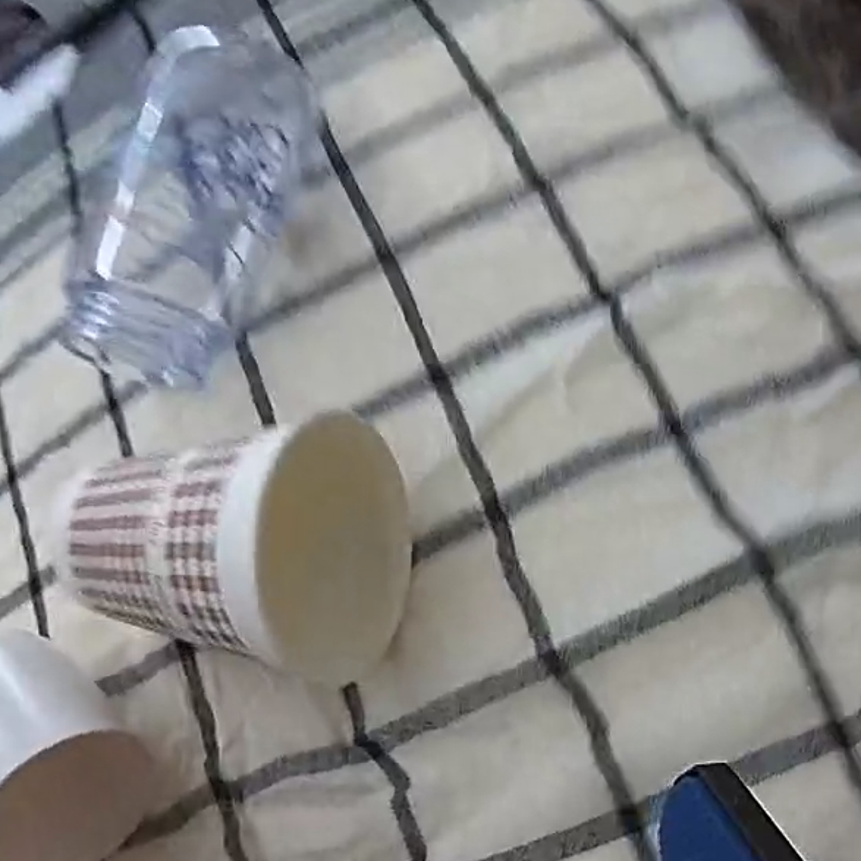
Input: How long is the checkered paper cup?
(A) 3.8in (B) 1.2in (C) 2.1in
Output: A
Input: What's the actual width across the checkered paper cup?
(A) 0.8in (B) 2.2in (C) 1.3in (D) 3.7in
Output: B
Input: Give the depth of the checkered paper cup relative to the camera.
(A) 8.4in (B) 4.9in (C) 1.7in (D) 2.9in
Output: A
